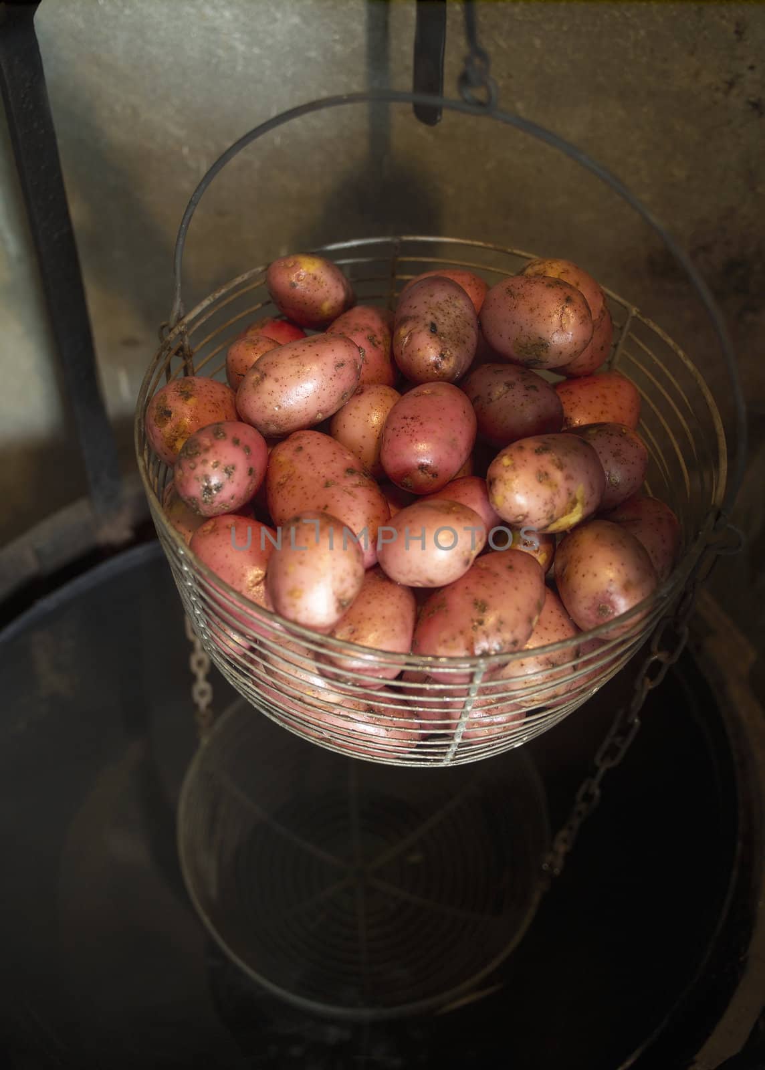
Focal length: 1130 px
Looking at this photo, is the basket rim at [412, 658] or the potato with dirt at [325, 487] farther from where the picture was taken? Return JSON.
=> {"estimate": "potato with dirt"}
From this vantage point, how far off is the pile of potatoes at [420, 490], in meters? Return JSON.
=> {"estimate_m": 0.618}
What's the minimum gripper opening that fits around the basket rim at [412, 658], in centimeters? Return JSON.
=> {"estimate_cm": 28.5}
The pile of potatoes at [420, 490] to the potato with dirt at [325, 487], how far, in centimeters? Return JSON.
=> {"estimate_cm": 5.4}
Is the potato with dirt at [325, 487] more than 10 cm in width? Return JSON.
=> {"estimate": false}
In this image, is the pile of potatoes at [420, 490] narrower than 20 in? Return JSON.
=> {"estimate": true}
